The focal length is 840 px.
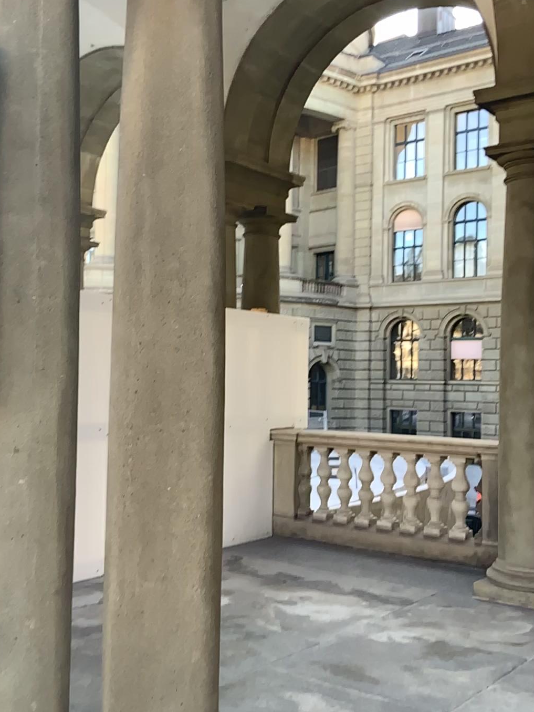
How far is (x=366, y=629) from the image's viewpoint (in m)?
4.73

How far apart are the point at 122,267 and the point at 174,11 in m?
0.91

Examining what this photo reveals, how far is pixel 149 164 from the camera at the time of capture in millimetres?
2912

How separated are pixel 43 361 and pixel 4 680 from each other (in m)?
0.88

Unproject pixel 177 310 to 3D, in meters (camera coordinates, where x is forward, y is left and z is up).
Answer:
(2.85, 0.30, 0.16)

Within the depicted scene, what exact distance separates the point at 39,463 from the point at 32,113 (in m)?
0.99

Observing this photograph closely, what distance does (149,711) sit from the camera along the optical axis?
2.84 metres

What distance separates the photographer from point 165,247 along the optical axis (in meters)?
2.88

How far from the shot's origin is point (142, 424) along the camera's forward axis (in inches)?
114

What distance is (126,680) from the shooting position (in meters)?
2.86

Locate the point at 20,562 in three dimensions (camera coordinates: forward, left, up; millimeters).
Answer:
(2343, 685, -573)

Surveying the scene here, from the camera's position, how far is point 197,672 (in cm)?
290

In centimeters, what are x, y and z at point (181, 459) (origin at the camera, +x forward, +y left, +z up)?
(284, 29, -35)

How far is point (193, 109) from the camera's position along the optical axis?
2.88 metres

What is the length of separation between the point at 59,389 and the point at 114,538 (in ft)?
2.45

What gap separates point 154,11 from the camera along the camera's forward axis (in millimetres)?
2917
